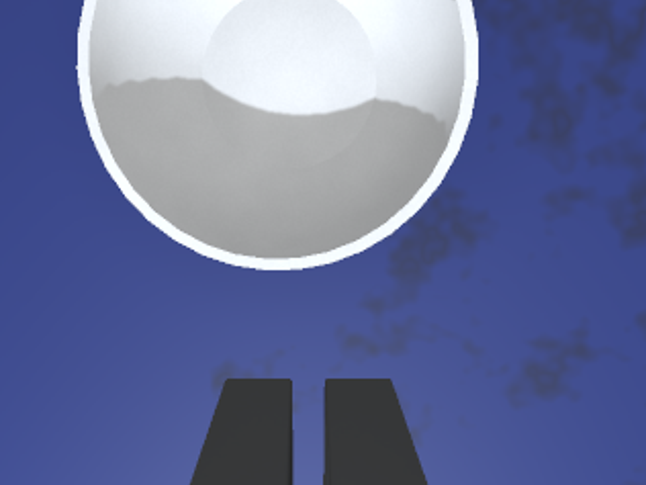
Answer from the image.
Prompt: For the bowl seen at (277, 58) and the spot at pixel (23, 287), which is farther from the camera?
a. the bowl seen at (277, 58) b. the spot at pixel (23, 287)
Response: b. the spot at pixel (23, 287)

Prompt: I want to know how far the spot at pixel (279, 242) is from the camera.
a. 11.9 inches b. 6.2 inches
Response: b. 6.2 inches

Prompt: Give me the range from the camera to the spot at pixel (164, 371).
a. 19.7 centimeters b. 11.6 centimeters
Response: a. 19.7 centimeters

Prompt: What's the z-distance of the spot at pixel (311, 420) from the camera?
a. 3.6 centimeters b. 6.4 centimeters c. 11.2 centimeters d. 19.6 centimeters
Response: d. 19.6 centimeters

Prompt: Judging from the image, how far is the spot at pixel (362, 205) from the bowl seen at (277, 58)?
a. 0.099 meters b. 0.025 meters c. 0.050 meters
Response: c. 0.050 meters

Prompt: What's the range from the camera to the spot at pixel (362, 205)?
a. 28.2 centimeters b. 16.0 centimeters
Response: b. 16.0 centimeters

